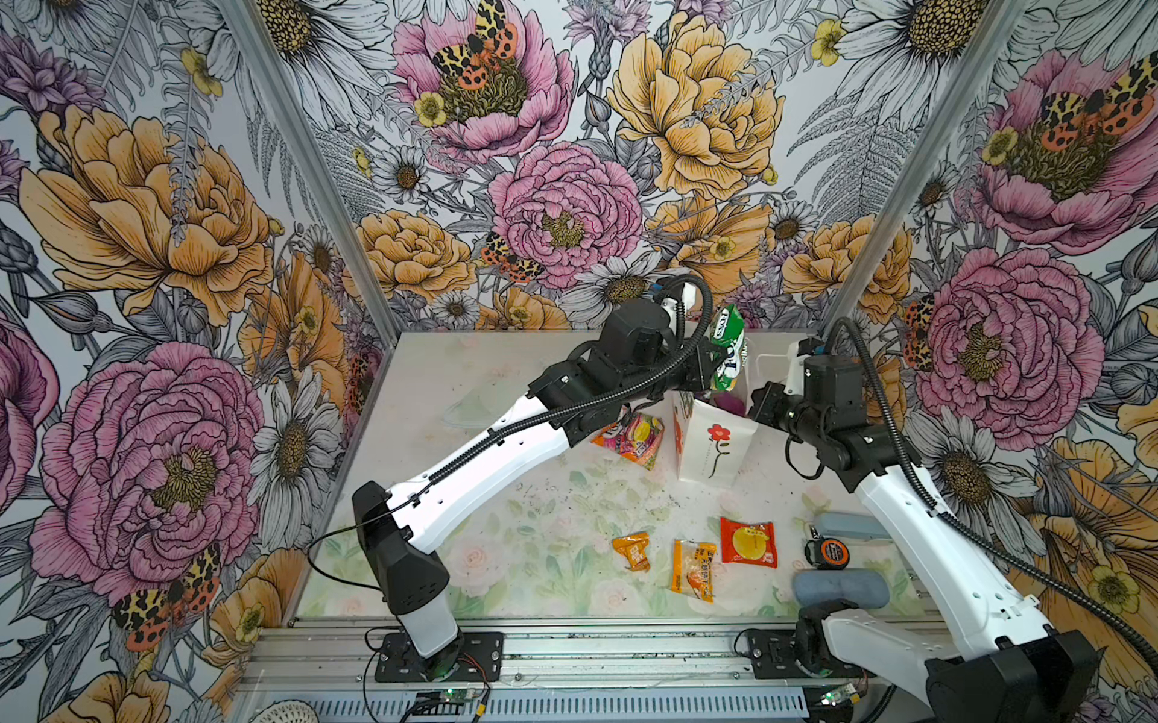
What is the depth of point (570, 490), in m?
0.946
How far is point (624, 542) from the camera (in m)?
0.877
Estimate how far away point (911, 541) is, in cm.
47.4
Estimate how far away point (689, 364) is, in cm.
56.9
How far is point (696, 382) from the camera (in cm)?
56.6
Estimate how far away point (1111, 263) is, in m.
0.602
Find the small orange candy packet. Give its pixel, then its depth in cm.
(632, 546), 85.4 cm
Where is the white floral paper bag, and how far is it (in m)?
(711, 441), 0.820 m
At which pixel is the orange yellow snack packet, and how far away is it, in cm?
(692, 563), 83.6 cm
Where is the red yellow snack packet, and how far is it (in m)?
(754, 544), 0.863 m
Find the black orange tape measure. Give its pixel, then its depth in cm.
(828, 553), 83.4 cm
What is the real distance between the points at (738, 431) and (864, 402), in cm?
22.5
